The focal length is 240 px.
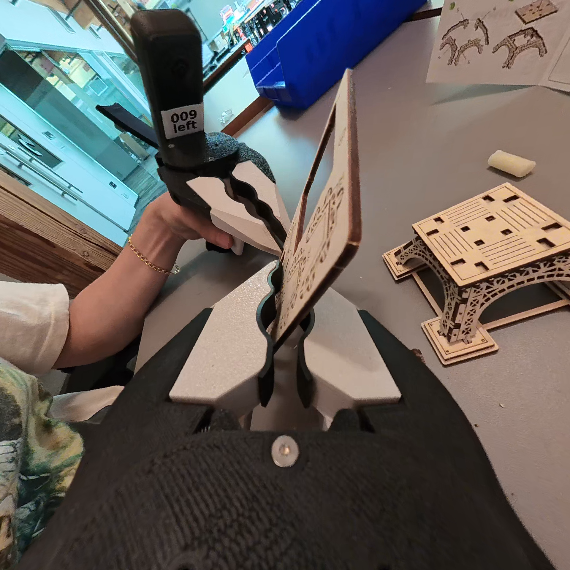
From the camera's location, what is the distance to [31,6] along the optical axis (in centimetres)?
386.7

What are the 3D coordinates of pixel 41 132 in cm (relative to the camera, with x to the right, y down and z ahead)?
(-375.1, -234.0, 367.8)

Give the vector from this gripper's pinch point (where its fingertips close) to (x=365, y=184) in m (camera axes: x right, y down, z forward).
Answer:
(0.080, -0.084, 0.083)

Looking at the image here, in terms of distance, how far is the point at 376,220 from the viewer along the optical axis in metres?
0.204

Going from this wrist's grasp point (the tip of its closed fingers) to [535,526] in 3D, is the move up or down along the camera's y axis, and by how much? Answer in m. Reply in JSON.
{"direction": "down", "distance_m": 0.101}

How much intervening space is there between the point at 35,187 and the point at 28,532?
14.531 feet

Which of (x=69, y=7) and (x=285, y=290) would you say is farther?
(x=69, y=7)

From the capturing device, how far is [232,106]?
0.719 meters

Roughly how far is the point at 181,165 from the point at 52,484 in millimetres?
313

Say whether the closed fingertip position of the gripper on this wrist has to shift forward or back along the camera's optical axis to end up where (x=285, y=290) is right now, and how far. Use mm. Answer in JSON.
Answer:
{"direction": "back", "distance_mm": 41}

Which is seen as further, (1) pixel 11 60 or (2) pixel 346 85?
(1) pixel 11 60

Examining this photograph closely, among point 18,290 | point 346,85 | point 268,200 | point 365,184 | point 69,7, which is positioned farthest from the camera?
point 69,7

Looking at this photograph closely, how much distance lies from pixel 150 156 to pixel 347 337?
625.7 centimetres

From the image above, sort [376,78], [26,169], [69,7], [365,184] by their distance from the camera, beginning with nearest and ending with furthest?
[365,184], [376,78], [26,169], [69,7]

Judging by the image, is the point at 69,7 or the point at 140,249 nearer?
the point at 140,249

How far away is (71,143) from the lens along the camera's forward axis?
4145 mm

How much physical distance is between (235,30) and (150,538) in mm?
6022

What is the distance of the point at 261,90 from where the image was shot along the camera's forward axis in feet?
1.675

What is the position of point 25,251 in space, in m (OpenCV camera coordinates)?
(-0.689, -0.088, 0.636)

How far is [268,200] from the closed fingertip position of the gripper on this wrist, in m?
0.070

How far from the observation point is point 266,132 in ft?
1.611

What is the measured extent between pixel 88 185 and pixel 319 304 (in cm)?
524.8

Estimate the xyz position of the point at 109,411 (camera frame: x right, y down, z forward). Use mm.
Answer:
(-45, 32, 61)

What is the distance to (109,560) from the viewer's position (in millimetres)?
37

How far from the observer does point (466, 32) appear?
19.9 centimetres

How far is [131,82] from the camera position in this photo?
15.898 ft

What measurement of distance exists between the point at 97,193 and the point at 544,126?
17.229 ft
